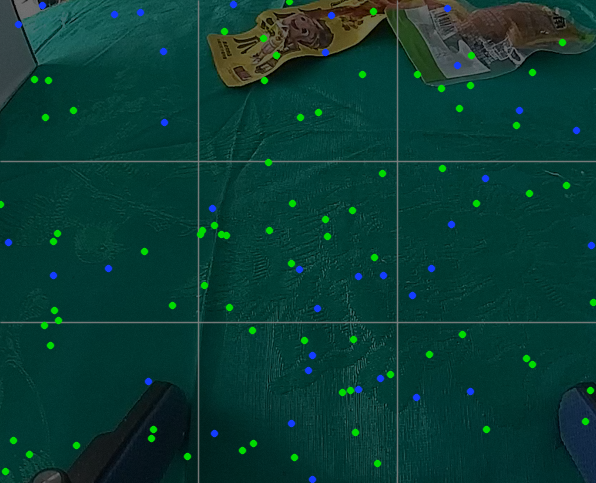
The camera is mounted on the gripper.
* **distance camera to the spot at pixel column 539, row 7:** 202 mm
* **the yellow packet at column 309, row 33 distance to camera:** 224 mm
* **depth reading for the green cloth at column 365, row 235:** 144 mm
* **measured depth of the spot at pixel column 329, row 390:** 113 mm
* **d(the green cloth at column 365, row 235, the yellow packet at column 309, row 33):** 140 mm
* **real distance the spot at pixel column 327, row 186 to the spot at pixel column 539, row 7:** 179 mm
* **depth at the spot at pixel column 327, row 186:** 161 mm
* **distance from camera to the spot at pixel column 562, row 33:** 199 mm
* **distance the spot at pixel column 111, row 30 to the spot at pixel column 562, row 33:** 332 mm
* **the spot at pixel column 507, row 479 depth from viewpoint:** 89 mm
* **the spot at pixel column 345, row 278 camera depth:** 135 mm
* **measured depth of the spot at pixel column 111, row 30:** 313 mm
